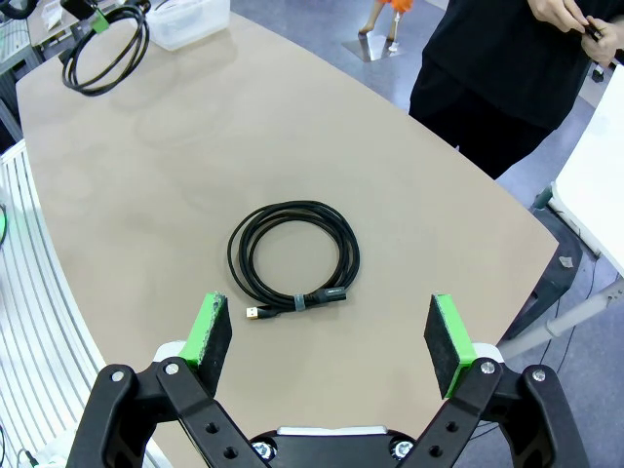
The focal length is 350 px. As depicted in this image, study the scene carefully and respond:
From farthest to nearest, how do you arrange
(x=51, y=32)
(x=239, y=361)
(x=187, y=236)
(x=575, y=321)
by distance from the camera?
(x=51, y=32), (x=575, y=321), (x=187, y=236), (x=239, y=361)

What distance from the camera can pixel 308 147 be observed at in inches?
20.86

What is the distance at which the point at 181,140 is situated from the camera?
0.532 meters

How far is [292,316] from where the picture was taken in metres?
0.403

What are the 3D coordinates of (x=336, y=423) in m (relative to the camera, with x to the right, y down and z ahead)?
(0.025, 0.195, 0.346)

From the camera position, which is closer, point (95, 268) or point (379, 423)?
point (379, 423)

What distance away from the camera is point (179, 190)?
483 millimetres

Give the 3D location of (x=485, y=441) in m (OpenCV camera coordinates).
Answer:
(0.654, 0.758, 1.081)

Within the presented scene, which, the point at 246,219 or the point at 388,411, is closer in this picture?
the point at 388,411

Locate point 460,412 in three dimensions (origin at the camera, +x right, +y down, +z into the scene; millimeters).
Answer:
(36, 42, 74)

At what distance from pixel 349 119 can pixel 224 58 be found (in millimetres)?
317

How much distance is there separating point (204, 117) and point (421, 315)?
464 mm

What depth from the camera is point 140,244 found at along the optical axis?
1.440 feet

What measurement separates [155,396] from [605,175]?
2.806ft

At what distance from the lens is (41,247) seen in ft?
1.932

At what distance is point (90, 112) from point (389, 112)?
58.2 centimetres

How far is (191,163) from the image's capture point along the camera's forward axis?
0.508 metres

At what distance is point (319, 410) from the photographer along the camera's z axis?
352mm

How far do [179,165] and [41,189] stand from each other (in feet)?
0.898

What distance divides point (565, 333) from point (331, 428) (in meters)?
1.490

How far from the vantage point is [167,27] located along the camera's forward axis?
1.978ft

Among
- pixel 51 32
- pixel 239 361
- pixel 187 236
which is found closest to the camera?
pixel 239 361

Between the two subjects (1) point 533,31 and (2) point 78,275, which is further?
(1) point 533,31
